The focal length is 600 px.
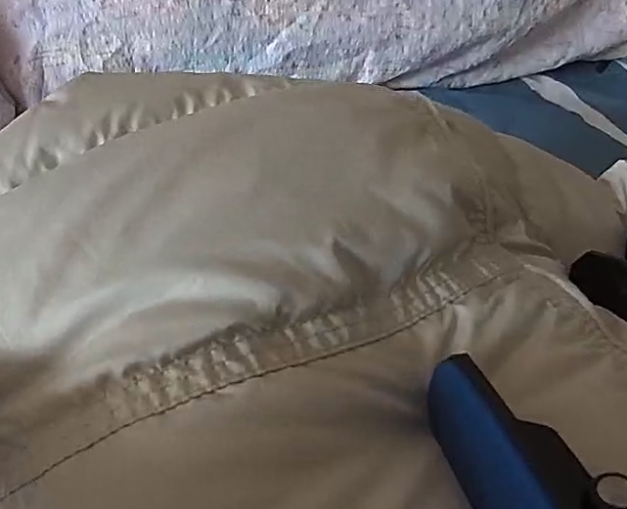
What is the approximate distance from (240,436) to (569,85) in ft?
1.358

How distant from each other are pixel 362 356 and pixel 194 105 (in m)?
0.079

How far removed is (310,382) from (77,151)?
3.16 inches

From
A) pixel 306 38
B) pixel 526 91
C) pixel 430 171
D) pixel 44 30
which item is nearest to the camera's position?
pixel 430 171

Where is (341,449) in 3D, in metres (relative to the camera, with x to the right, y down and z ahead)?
(0.006, 0.036, 0.108)

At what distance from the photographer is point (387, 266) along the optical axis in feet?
0.427

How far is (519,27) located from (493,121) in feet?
0.235

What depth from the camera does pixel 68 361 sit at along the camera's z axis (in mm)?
108

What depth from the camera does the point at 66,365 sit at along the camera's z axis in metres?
0.108

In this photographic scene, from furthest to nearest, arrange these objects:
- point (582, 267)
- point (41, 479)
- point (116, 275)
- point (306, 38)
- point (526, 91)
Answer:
point (526, 91) → point (306, 38) → point (582, 267) → point (116, 275) → point (41, 479)

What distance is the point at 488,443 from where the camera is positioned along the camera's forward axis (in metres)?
0.096

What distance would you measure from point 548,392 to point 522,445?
0.121 feet

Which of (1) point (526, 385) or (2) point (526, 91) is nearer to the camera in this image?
(1) point (526, 385)

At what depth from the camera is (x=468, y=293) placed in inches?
5.32

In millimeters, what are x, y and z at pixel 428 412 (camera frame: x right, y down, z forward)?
(24, 32, 118)

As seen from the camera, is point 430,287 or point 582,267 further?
point 582,267

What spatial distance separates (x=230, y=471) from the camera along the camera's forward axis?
0.327 feet

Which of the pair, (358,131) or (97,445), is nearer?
(97,445)

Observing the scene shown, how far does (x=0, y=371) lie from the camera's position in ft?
0.351

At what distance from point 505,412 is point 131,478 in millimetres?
65

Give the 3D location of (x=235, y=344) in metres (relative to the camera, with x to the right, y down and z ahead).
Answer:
(-0.014, 0.017, 0.113)

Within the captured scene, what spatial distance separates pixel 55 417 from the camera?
0.102m

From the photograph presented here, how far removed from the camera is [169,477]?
0.319 feet
